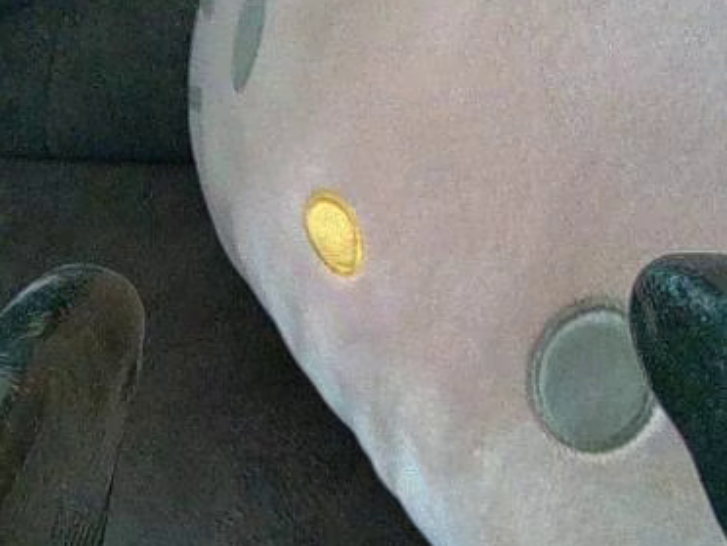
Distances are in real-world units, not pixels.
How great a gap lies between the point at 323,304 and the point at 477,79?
94 mm

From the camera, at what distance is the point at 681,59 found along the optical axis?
14.4cm

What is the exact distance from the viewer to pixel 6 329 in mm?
73

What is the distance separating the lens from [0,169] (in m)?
0.535

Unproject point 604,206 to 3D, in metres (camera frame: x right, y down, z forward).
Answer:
(0.047, -0.013, 0.157)

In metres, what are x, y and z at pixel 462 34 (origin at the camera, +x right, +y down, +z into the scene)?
(0.024, -0.057, 0.192)

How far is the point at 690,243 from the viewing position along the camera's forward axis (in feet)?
0.472

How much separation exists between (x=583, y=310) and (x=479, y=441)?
0.049 metres

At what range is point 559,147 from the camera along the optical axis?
0.166 meters

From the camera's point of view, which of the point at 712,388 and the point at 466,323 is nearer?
the point at 712,388

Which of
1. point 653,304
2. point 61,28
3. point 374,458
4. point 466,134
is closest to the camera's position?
point 653,304

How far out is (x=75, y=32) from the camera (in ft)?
1.533

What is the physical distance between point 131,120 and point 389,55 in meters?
0.307

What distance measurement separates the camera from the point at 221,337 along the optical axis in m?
0.379

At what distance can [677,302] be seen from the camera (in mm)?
94

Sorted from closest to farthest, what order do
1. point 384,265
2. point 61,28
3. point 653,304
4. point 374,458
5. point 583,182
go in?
point 653,304 < point 583,182 < point 384,265 < point 374,458 < point 61,28

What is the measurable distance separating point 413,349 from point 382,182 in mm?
47

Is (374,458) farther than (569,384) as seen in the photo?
Yes

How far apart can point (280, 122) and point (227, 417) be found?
14.1cm

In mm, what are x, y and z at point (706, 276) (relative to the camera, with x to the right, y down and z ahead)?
(39, 0, 91)

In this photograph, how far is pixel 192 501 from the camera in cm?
31.8

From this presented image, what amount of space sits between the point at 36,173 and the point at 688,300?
0.510 m

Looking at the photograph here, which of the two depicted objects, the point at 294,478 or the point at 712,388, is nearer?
the point at 712,388
